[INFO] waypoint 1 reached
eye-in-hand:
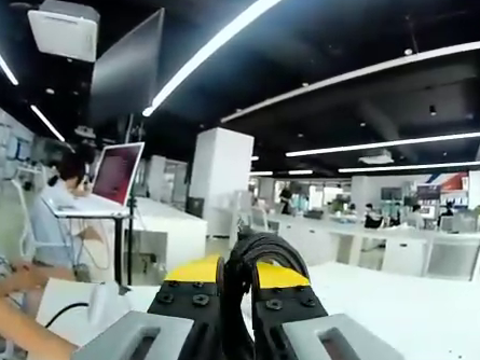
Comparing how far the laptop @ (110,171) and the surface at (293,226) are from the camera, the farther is the surface at (293,226).
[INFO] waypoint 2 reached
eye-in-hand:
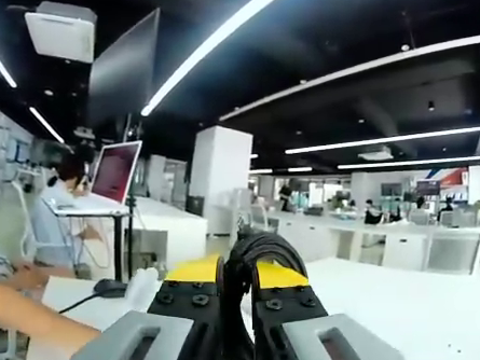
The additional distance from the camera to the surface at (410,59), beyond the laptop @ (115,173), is 1.11 metres.
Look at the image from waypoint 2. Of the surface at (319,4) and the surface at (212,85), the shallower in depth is the surface at (319,4).
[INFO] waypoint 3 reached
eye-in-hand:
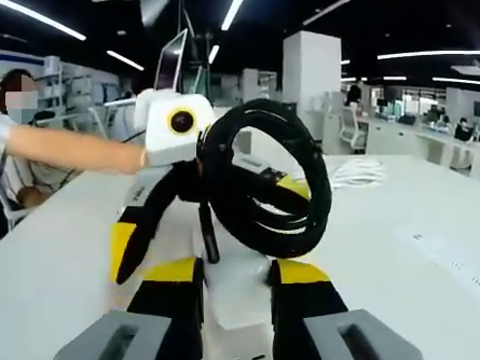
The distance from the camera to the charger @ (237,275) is 0.11 metres.
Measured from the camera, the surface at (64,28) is 2.63 metres away.
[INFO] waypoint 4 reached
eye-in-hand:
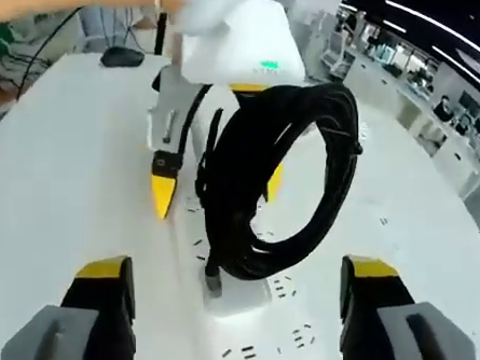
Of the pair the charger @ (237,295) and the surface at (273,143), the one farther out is the charger @ (237,295).
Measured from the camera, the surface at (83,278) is 0.07 metres away.
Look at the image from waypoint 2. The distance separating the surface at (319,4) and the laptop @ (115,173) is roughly 2.33 metres.
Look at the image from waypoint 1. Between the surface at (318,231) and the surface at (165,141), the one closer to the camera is the surface at (318,231).
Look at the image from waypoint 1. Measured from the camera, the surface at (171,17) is 2.01 metres away.
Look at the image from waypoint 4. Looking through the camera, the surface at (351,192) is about 0.33 metres away.
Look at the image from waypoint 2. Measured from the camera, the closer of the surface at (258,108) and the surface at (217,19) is the surface at (217,19).
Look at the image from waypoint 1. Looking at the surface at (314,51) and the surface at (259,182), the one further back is the surface at (259,182).
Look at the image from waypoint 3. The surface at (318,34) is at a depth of 3.93 metres.
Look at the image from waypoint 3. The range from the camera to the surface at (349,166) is 0.45 metres.
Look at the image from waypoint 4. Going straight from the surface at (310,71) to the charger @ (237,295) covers 3.72 metres.
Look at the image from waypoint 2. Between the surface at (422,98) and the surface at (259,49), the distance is 2.63 metres.
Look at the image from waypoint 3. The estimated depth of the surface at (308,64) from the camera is 4.09 metres.
